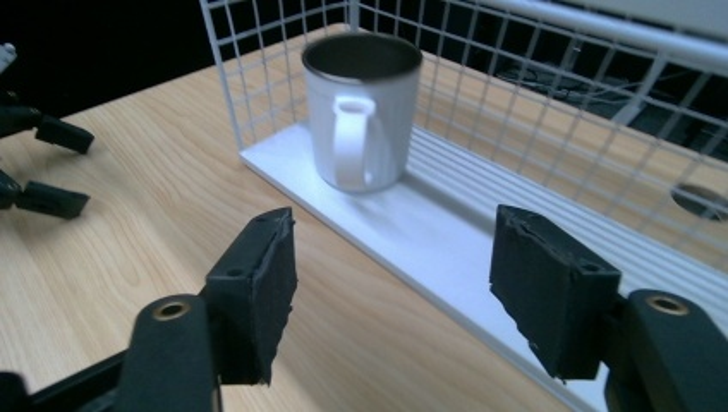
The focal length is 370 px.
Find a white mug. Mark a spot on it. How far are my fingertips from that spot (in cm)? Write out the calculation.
Where the fingertips would meet: at (392, 227), depth: about 11.2 cm
White mug: at (363, 64), depth: about 28.6 cm
Ahead = object depth - fingertip depth = 28.6 - 11.2 = 17.4 cm
Right of the fingertips: about -0.9 cm
Down from the fingertips: about -11.5 cm
Distance = sqrt(ahead^2 + right^2 + down^2) = sqrt(17.4^2 + (-0.9)^2 + (-11.5)^2) = 20.9 cm
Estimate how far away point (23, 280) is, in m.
0.263
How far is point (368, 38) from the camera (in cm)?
29.7
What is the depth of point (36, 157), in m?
0.361
